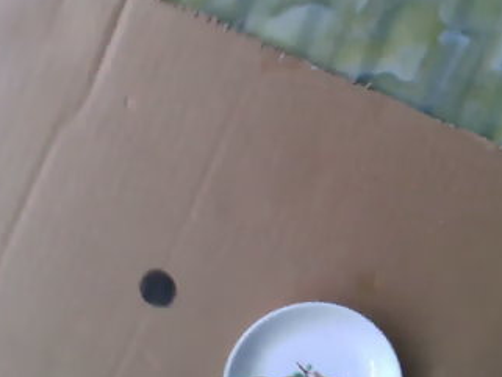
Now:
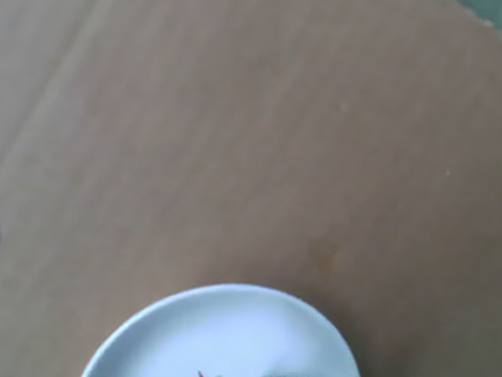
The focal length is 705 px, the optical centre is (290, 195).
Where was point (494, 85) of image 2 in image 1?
[463, 161]
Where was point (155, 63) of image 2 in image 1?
[250, 179]
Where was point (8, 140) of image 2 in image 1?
[176, 233]
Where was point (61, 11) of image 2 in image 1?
[197, 159]
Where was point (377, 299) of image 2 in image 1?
[408, 307]
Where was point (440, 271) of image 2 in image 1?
[448, 285]
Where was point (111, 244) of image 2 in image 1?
[238, 287]
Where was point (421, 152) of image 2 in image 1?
[421, 210]
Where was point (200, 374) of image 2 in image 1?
[298, 363]
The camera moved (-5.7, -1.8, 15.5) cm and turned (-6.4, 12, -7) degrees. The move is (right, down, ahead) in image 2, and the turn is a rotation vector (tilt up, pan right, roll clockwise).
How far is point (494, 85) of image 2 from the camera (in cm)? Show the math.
Match in image 1: (463, 161)
Lens distortion: small
Without the rotation = (463, 161) rotated by (6.4, -12, 7) degrees = (321, 96)
Shift in x = 321 − 494 = -173 px
Pixels from centre = 321 − 290 = 31 px
Depth = (focal length × move right − pixels from centre × move ahead) ÷ shift = (705 × (-5.7) − 31 × 15.5) ÷ (-173) = (-4018.5 − 480.5) ÷ (-173) = -4499 ÷ (-173) = 26.0 cm
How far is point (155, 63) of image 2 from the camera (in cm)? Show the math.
Match in image 1: (250, 179)
Lens distortion: small
Without the rotation = (250, 179) rotated by (6.4, -12, 7) degrees = (104, 83)
Shift in x = 104 − 155 = -51 px
Pixels from centre = 104 − 290 = -186 px
Depth = (focal length × move right − pixels from centre × move ahead) ÷ shift = (705 × (-5.7) − (-186) × 15.5) ÷ (-51) = (-4018.5 − (-2883)) ÷ (-51) = -1135.5 ÷ (-51) = 22.3 cm
